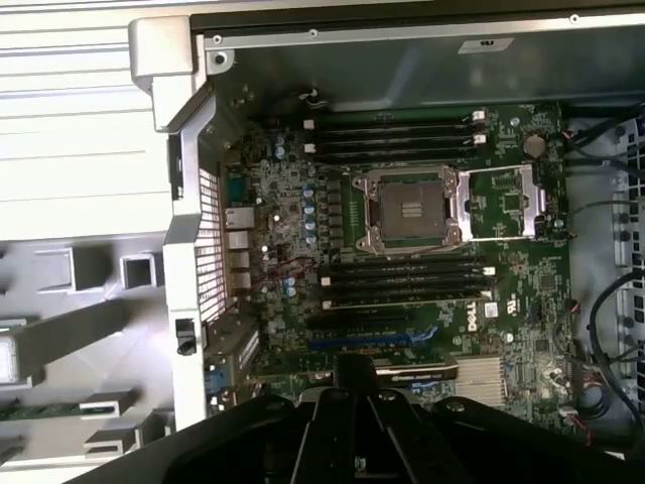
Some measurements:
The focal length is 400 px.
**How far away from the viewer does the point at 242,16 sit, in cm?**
Roughly 20.2 cm.

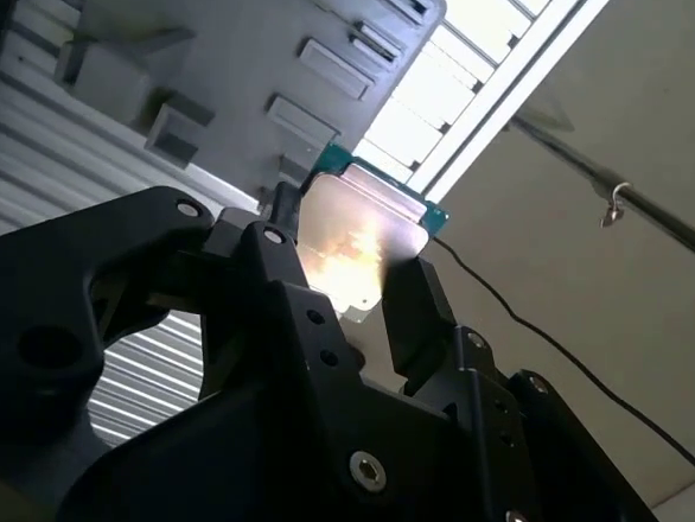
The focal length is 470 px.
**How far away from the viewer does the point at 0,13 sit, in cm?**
Roughly 30.9 cm.

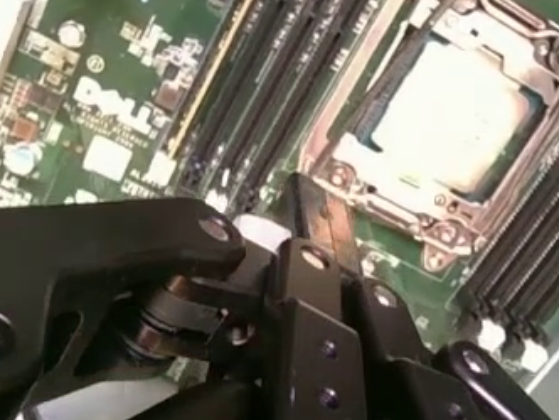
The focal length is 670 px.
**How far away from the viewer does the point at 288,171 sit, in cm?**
Roughly 23.3 cm.

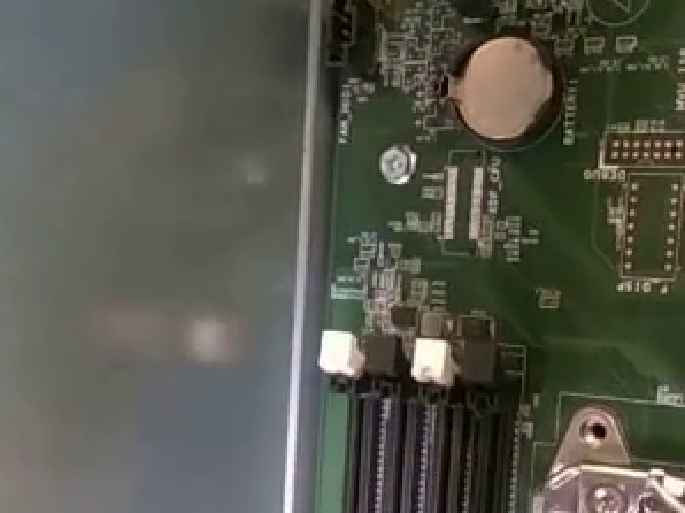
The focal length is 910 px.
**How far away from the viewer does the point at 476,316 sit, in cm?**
Roughly 18.7 cm.

